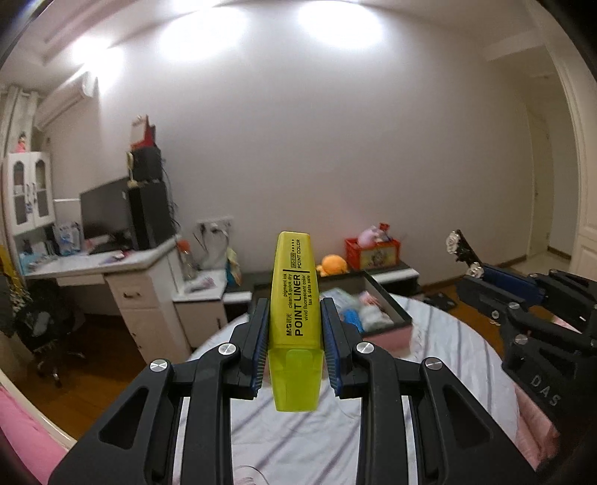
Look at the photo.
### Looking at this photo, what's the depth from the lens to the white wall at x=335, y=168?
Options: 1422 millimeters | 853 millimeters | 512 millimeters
1422 millimeters

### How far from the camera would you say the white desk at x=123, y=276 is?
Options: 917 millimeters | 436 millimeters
917 millimeters

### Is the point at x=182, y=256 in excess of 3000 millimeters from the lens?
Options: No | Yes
No

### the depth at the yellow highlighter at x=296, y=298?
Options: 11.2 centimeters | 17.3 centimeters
11.2 centimeters

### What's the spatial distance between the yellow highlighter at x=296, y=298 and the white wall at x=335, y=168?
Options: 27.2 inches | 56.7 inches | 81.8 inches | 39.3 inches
56.7 inches

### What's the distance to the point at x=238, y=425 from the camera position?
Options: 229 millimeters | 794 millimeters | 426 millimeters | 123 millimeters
229 millimeters

